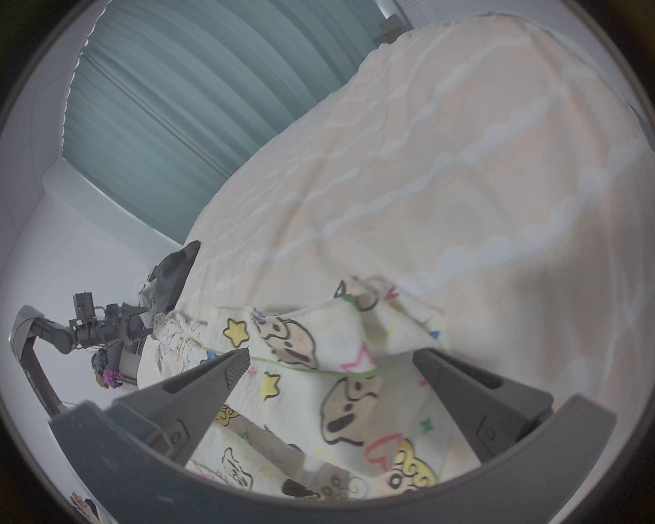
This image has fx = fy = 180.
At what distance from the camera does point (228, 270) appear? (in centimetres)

~25.6 centimetres

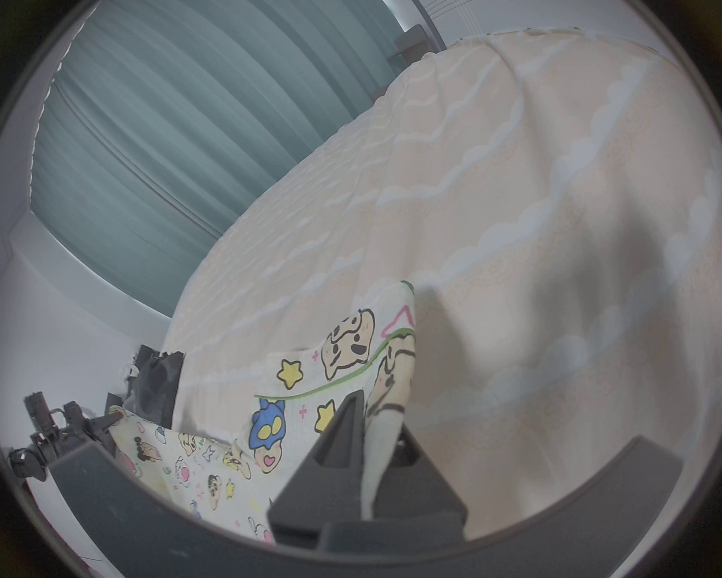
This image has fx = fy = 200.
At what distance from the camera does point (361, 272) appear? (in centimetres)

~13.6 centimetres

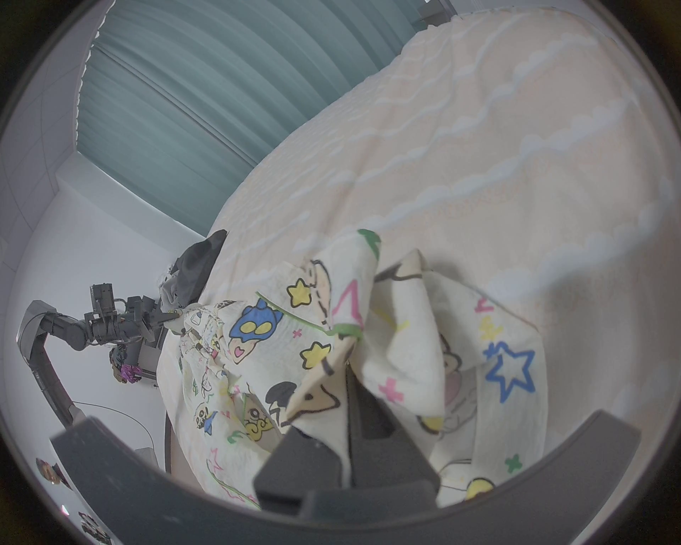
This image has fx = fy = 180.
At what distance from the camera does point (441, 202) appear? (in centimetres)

~11.6 centimetres

